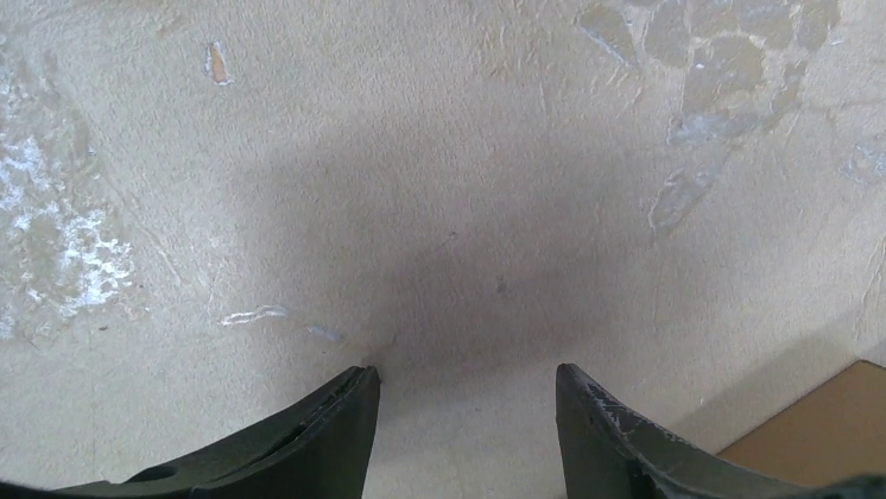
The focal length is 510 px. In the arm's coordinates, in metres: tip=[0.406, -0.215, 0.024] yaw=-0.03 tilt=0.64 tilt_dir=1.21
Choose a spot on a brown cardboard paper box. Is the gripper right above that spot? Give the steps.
Brown cardboard paper box: pixel (877, 422)
Where the gripper would land: (457, 363)
Offset right in the picture ~ 0.144 m
Offset up in the picture ~ -0.026 m
Picture right, in the arm's axes = (cos(yaw), sin(yaw)) = (cos(-0.03), sin(-0.03)) = (1.000, -0.030)
Picture up, in the arm's axes = (-sin(yaw), cos(yaw)) = (0.030, 1.000)
Move = offset right * picture right + offset up * picture up = 0.144 * (1.000, -0.030) + (-0.026) * (0.030, 1.000) = (0.143, -0.030) m
Goal = tip + move = (0.406, -0.215) + (0.143, -0.030) = (0.549, -0.245) m
Distance to move = sqrt(0.143**2 + (-0.030)**2) = 0.146 m
Lined up (within 0.02 m)? 0.146 >= 0.02, so no
